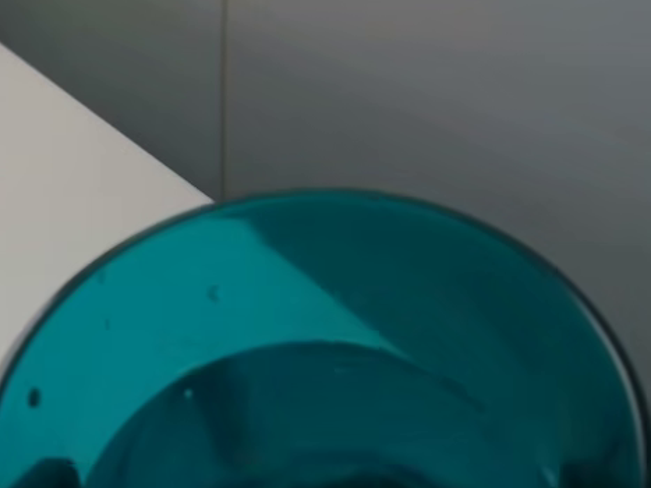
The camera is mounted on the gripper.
- the spot at (197, 53) vs the spot at (625, 166) closest: spot at (625, 166)
- lens-to-spot at (329, 18) distance (cm): 53.1
- measured distance the spot at (329, 18) to the spot at (197, 53) (cm): 15.3
- point-to-point distance the spot at (347, 91)–the spot at (67, 131) (cm): 18.7
